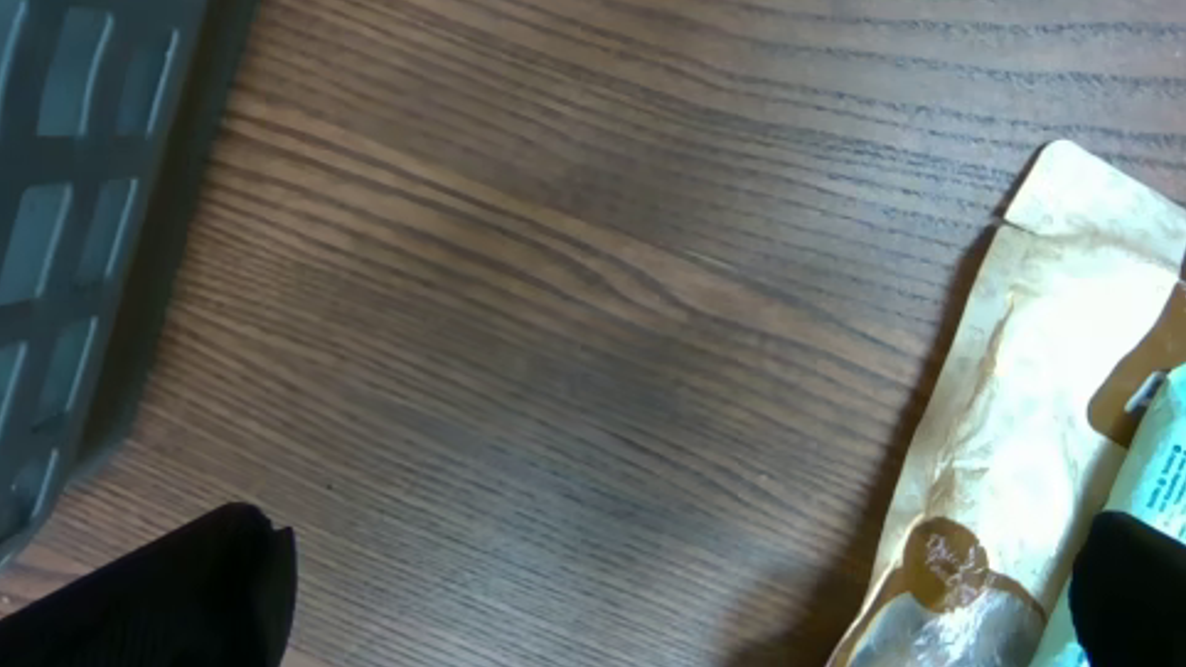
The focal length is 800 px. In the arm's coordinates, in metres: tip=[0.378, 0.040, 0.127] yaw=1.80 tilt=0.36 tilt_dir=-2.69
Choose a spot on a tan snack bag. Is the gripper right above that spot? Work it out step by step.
Tan snack bag: pixel (1115, 294)
Going straight down, the gripper lands at: (699, 340)
Offset right in the image ≈ 0.107 m
Offset up in the image ≈ 0.018 m
Image right, in the arm's axes = (cos(yaw), sin(yaw)) = (cos(1.80), sin(1.80)) = (-0.227, 0.974)
Image up, in the arm's axes = (-sin(yaw), cos(yaw)) = (-0.974, -0.227)
Move = offset right * image right + offset up * image up = 0.107 * (-0.227, 0.974) + 0.018 * (-0.974, -0.227) = (-0.042, 0.100) m
Goal = tip + move = (0.378, 0.040) + (-0.042, 0.100) = (0.336, 0.140) m
Distance to move = sqrt((-0.042)^2 + 0.100^2) = 0.108 m
Lined up (within 0.02 m)? 0.108 >= 0.02, so no
